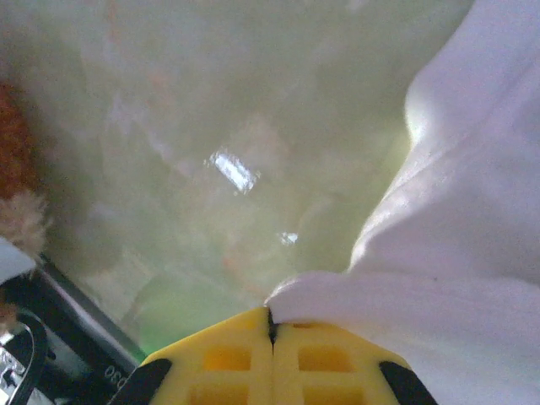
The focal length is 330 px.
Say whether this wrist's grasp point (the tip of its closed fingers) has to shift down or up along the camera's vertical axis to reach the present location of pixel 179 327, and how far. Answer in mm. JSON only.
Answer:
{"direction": "down", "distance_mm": 29}

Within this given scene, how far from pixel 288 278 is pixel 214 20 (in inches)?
3.77

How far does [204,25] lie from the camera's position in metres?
0.109

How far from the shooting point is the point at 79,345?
171 mm

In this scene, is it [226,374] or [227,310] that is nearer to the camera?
[226,374]

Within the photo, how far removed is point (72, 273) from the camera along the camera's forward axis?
0.159 metres

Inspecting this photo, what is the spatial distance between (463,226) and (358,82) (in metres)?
0.055

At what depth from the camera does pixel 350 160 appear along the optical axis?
0.111 metres

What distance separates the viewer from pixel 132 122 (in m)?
0.126

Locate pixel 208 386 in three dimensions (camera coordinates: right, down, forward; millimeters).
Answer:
(-11, 32, 57)

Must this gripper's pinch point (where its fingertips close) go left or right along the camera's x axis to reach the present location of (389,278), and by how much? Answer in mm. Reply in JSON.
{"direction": "right", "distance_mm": 35}

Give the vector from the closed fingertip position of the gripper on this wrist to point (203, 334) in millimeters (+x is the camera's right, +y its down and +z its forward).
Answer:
(-16, 0, -21)

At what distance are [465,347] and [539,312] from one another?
23 mm

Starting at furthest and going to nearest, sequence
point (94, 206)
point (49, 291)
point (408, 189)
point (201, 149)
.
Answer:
1. point (49, 291)
2. point (94, 206)
3. point (201, 149)
4. point (408, 189)

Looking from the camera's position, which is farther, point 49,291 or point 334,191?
point 49,291

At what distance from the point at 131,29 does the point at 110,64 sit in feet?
0.051

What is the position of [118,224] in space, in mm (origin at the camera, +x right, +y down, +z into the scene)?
(-66, 9, 143)

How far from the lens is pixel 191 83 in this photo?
116 millimetres

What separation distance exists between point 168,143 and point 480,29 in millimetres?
106

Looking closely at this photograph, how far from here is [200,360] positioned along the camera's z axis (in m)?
0.067

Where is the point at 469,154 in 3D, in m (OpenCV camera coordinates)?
(0.058, -0.014, 0.096)

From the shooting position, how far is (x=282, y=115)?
112 mm

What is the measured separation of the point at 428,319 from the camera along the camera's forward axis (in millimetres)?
97

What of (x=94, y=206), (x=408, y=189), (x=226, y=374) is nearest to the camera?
(x=226, y=374)

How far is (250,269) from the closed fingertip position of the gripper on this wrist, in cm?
4.0

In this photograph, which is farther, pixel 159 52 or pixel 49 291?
pixel 49 291

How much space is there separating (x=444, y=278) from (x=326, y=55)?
79mm
